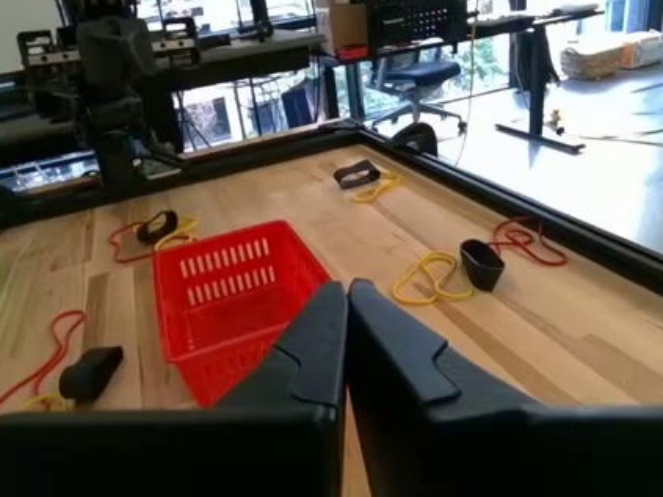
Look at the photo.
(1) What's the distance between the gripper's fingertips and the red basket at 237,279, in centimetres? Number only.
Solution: 33.4
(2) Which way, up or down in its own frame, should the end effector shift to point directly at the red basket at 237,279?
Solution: down
